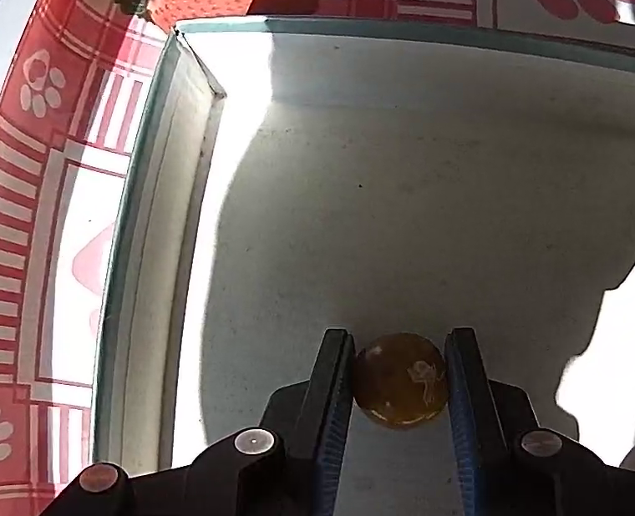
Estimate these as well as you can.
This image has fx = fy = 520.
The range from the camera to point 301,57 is 12.6 cm.
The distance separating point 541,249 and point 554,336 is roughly 2.4 cm.
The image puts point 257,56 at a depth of 12.9 cm.
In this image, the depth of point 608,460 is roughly 11.7 cm.
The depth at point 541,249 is 13.0 cm.
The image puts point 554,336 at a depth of 12.5 cm.
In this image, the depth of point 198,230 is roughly 14.5 cm.
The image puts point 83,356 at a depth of 13.6 cm.
